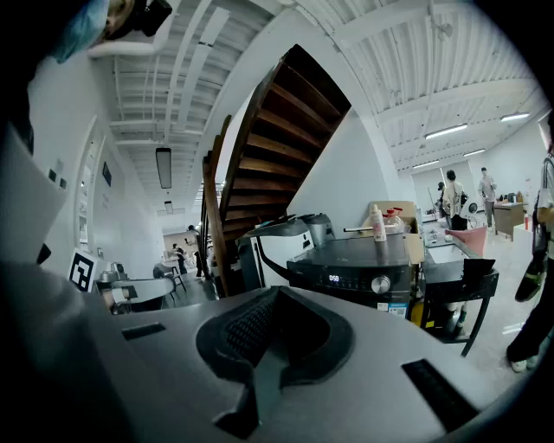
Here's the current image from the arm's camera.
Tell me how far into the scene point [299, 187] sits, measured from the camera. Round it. Approximately 2.2 metres.
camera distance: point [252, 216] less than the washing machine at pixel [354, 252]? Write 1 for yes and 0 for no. 0
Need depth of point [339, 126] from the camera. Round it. Approximately 1.6 metres.
